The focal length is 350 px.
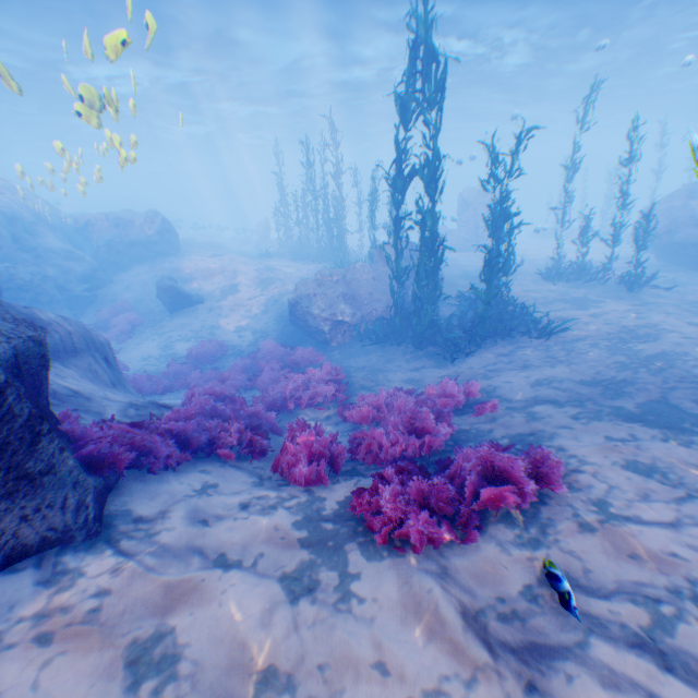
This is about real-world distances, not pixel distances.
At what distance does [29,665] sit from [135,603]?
62 cm

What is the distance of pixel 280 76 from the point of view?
2616 centimetres

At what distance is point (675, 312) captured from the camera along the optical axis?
10102 millimetres

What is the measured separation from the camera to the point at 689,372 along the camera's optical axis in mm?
6746

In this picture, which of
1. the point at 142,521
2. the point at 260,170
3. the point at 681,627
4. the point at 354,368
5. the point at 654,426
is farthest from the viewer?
the point at 260,170

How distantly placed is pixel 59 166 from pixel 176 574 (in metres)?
85.0

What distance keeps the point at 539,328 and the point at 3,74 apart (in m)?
13.6

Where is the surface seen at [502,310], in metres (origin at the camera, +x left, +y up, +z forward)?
(-4.89, 1.24, 11.15)

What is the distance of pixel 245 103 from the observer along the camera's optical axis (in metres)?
31.8

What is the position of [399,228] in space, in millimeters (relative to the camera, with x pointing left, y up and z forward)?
(-1543, 3666, 10617)

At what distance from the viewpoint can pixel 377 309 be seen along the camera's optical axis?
43.8 feet

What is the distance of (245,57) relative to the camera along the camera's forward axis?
2278 cm

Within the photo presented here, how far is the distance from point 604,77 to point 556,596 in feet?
133

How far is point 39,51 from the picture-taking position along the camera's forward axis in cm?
2112

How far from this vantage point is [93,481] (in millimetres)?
3465

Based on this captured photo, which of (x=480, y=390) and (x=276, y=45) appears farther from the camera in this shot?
(x=276, y=45)

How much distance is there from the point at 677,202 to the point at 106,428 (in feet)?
84.0

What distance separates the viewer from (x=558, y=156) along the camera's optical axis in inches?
2813

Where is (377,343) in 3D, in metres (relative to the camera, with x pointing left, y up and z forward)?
(-1.02, 0.21, 12.34)

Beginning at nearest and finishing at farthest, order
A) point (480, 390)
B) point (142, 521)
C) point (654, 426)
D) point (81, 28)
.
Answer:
point (142, 521)
point (654, 426)
point (480, 390)
point (81, 28)

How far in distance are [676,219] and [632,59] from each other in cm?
1805

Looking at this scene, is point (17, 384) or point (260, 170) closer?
point (17, 384)
